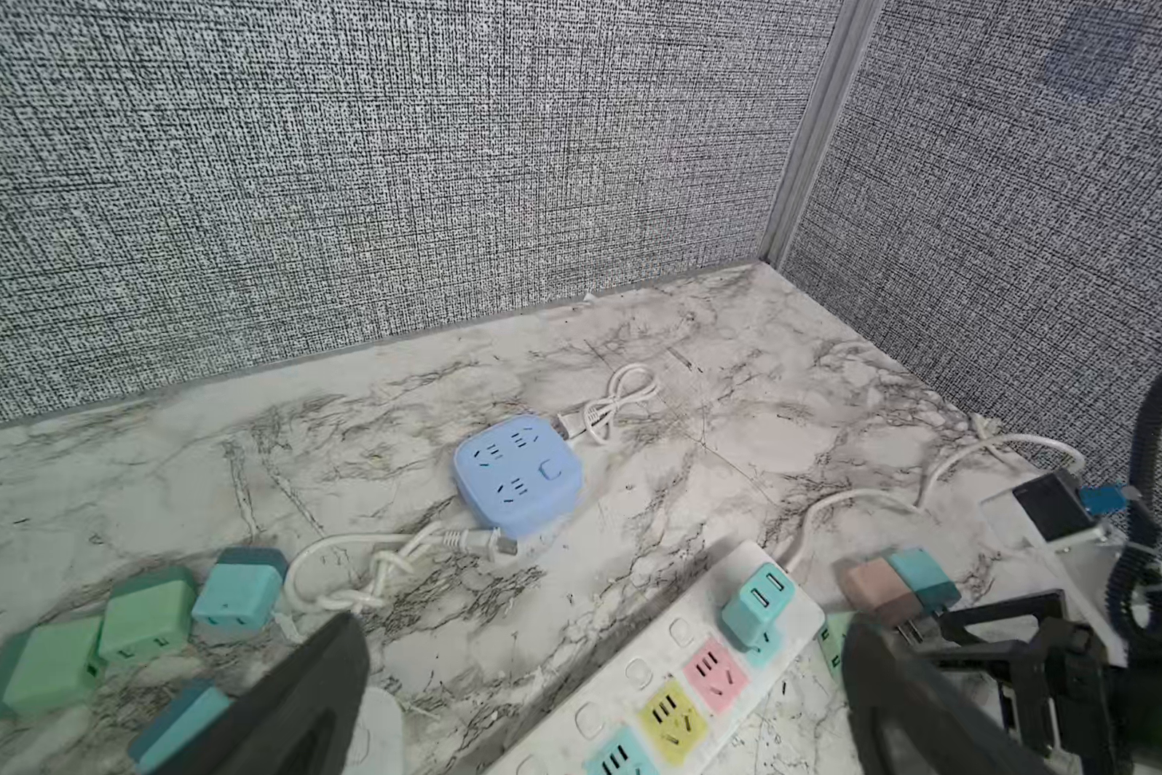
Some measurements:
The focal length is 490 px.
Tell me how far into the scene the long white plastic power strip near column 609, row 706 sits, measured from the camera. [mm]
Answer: 301
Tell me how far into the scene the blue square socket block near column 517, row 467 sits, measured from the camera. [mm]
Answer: 419
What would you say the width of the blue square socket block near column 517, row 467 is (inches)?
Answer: 3.8
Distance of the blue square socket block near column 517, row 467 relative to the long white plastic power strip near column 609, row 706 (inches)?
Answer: 7.1
